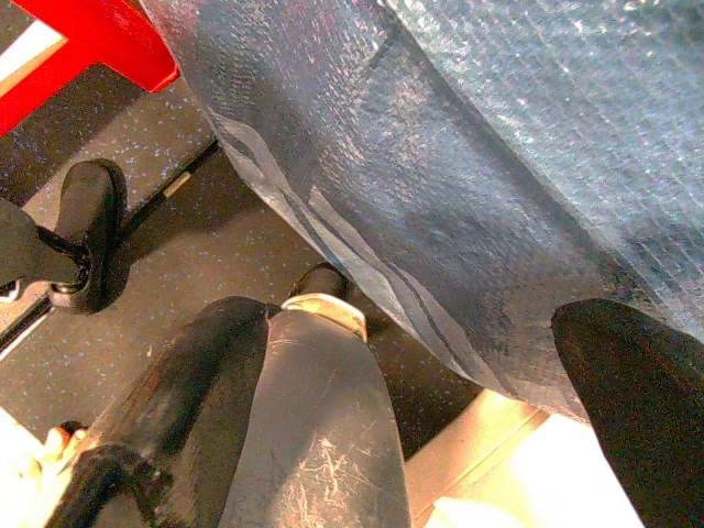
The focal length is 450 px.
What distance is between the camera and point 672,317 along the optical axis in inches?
3.74

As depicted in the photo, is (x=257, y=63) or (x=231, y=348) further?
(x=257, y=63)

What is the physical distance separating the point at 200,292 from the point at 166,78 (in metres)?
0.273

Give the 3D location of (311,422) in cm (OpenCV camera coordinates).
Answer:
(-1.2, 4.7, 12.8)

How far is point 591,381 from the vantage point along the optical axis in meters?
0.089

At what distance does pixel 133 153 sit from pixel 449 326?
0.531m

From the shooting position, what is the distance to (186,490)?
60 millimetres

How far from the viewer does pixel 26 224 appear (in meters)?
0.418

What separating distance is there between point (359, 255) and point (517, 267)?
0.109m

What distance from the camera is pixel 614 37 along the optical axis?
0.211 ft

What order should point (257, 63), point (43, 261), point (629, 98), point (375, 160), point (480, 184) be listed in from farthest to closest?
1. point (43, 261)
2. point (257, 63)
3. point (375, 160)
4. point (480, 184)
5. point (629, 98)

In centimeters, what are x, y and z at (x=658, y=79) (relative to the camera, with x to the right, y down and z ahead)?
(4.4, -2.6, 6.5)

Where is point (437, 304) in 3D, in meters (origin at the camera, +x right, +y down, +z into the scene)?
(0.032, 0.017, 0.171)

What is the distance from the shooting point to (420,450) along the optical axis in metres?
0.609

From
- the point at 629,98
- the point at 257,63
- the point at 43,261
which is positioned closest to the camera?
the point at 629,98

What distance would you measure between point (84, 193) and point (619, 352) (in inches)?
24.33

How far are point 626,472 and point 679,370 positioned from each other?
0.027 m

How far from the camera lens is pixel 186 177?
0.576m

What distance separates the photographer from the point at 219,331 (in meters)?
0.075

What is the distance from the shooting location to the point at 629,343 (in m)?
0.074

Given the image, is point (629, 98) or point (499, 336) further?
point (499, 336)

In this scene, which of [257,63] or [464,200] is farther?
[257,63]

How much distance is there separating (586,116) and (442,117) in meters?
0.033
